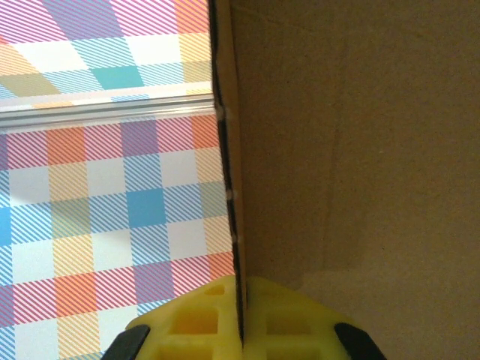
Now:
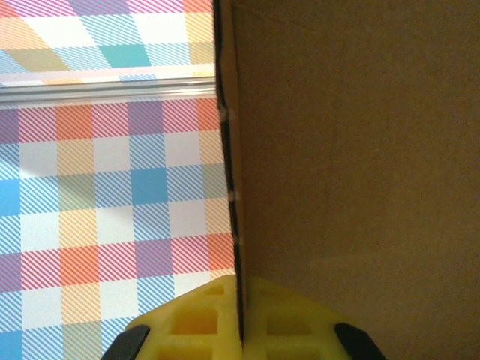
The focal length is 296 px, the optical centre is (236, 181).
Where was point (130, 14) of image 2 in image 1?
[123, 37]
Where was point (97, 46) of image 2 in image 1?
[89, 69]
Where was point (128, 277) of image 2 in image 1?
[128, 304]
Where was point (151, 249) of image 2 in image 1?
[151, 273]
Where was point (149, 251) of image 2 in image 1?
[149, 275]
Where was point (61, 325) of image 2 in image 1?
[58, 359]
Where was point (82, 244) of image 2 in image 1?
[78, 272]
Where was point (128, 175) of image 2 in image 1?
[124, 197]
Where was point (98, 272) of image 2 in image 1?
[96, 301]
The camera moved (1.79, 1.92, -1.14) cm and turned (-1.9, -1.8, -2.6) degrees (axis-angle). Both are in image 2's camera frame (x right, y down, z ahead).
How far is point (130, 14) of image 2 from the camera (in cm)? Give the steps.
Match in image 1: (123, 37)
Lens distortion: small
With the camera's turn undone = (123, 37) rotated by (1.9, 1.8, 2.6) degrees = (139, 22)
Parallax in x = 139 - 130 = 9 px, too small to triangulate
Estimated depth ~ 49.2 cm
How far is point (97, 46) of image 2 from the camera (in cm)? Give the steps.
Match in image 1: (89, 69)
Lens distortion: small
With the camera's turn undone = (89, 69) rotated by (1.9, 1.8, 2.6) degrees = (104, 53)
Parallax in x = 104 - 97 = 7 px, too small to triangulate
Estimated depth ~ 57.4 cm
